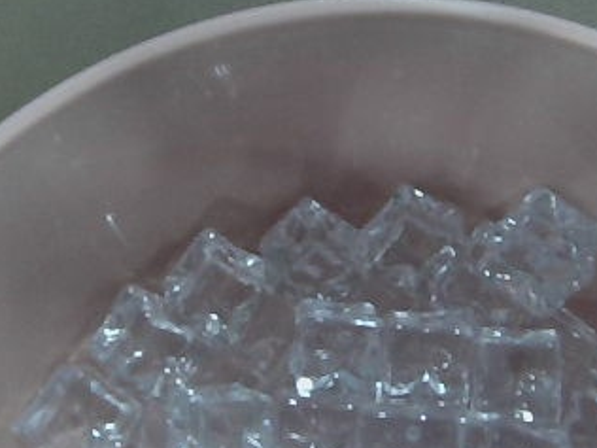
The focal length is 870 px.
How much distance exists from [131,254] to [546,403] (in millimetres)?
98

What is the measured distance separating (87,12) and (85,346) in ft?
0.338

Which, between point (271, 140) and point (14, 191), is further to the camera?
point (271, 140)

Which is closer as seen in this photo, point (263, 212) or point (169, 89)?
point (169, 89)

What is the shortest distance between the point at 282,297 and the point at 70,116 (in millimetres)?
72

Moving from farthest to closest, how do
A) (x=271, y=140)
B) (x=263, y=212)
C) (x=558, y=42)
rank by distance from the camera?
(x=263, y=212)
(x=271, y=140)
(x=558, y=42)

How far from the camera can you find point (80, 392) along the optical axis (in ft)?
0.647

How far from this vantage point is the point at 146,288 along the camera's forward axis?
0.206m

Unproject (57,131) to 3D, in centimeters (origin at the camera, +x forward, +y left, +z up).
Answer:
(15.3, 4.2, 1.6)

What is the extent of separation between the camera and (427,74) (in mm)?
163

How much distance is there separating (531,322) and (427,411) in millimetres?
31

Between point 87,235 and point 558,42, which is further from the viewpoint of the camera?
point 87,235

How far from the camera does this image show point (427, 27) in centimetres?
15.1

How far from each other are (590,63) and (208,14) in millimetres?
132

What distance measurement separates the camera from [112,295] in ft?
0.661

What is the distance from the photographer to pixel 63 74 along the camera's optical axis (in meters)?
0.249

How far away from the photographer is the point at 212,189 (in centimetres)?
19.3

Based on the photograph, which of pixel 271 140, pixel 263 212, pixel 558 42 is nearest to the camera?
pixel 558 42

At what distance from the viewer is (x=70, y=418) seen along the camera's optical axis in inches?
7.73

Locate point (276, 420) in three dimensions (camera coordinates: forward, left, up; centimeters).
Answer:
(19.4, 0.5, -4.3)

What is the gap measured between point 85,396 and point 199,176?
56 mm

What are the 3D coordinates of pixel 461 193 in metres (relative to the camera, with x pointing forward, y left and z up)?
(0.199, -0.037, 0.007)

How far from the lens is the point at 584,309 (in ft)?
0.649
